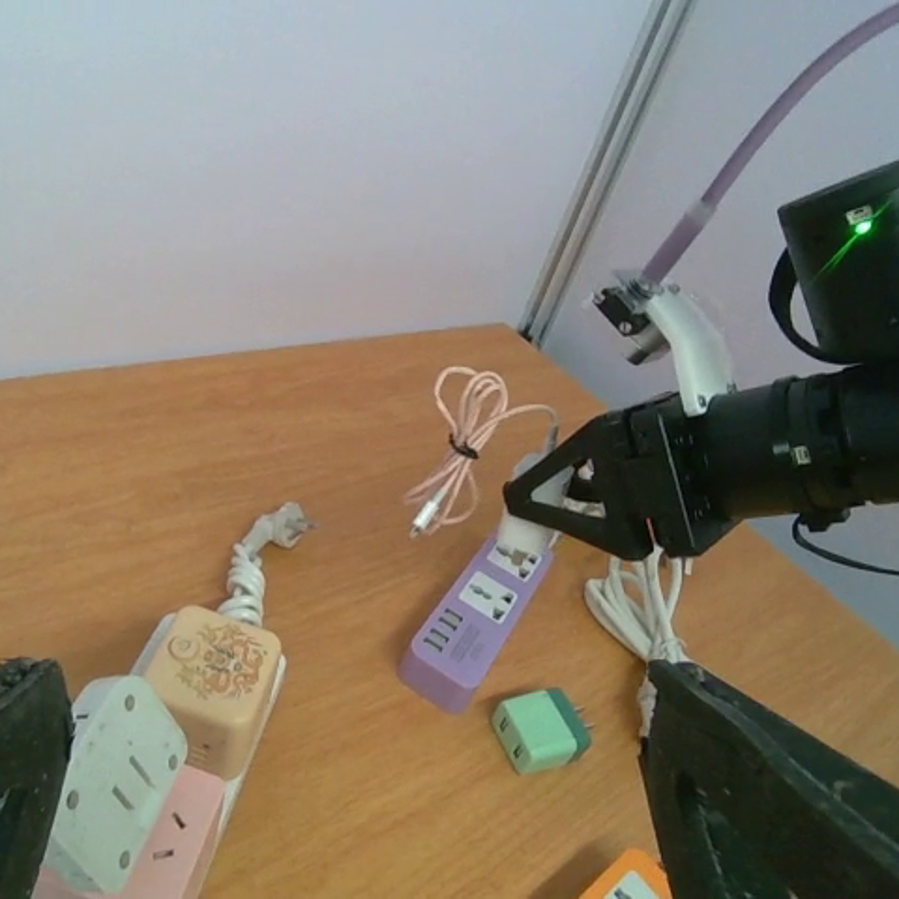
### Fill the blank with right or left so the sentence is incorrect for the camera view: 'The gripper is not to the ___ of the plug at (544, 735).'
left

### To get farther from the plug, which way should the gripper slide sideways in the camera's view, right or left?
left

